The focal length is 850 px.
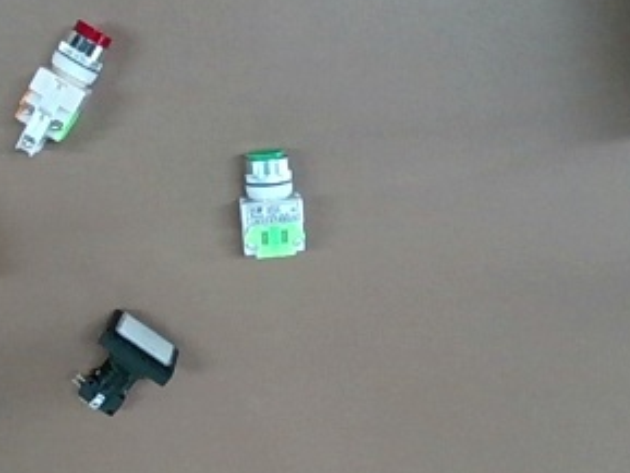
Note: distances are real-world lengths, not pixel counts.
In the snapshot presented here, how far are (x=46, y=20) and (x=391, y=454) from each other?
0.362m

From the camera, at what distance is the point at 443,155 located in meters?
0.546

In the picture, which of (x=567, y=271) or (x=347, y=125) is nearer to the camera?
(x=347, y=125)

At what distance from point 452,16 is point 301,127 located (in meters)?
0.114

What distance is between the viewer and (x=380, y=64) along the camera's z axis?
20.77 inches

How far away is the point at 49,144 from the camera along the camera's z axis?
508 millimetres

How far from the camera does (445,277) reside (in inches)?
22.17

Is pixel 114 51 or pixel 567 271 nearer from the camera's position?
pixel 114 51

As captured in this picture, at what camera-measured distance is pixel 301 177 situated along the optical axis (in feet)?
1.757

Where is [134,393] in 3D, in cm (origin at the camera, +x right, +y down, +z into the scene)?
(-12.0, 10.3, 55.1)

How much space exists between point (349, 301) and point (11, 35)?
0.270 metres

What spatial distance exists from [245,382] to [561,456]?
0.224 metres

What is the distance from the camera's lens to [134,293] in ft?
1.760

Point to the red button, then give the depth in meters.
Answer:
(59, 86), 0.471 meters

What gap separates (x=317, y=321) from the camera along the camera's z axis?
55.7cm

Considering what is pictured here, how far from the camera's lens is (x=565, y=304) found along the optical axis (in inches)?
22.78

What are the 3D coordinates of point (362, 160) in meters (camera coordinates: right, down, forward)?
(0.029, -0.048, 0.539)

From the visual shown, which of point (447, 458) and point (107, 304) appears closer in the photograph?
point (107, 304)
